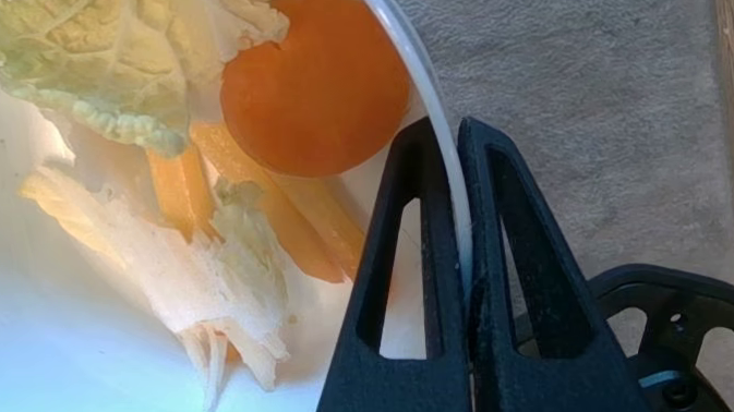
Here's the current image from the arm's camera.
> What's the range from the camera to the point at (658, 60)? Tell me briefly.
In camera coordinates, the point at (658, 60) has a depth of 71 centimeters.
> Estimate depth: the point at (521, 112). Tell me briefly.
Relative to the camera, the point at (521, 112) sits at a depth of 74 centimeters.
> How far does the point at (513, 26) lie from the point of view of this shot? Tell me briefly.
In camera coordinates, the point at (513, 26) has a depth of 71 centimeters.
